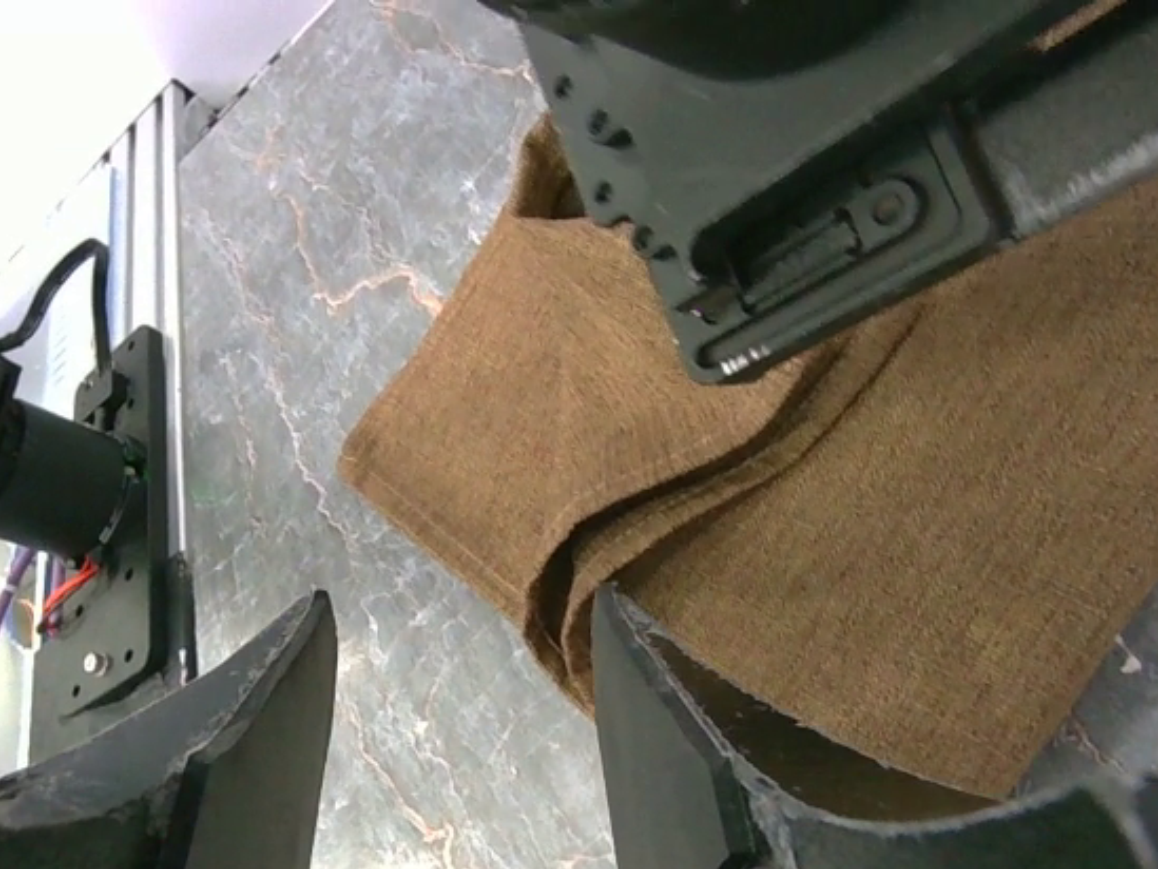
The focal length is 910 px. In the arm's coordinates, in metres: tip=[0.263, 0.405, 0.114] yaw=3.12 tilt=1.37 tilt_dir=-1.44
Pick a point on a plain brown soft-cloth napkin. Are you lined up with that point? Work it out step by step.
Plain brown soft-cloth napkin: pixel (889, 522)
Spot straight below the gripper: (717, 720)
Error right in the picture ≈ 0.048 m
Error up in the picture ≈ 0.040 m
Picture right, in the arm's axes = (cos(yaw), sin(yaw)) = (cos(3.12), sin(3.12)) = (-1.000, 0.022)
Picture up, in the arm's axes = (-sin(yaw), cos(yaw)) = (-0.022, -1.000)
Move = error right · picture right + error up · picture up = 0.048 · (-1.000, 0.022) + 0.040 · (-0.022, -1.000) = (-0.049, -0.039) m
Goal = tip + move = (0.263, 0.405) + (-0.049, -0.039) = (0.214, 0.366) m
Length of the move = √((-0.049)² + (-0.039)²) = 0.063 m
Lined up (within 0.02 m)? 0.063 ≥ 0.02, so no
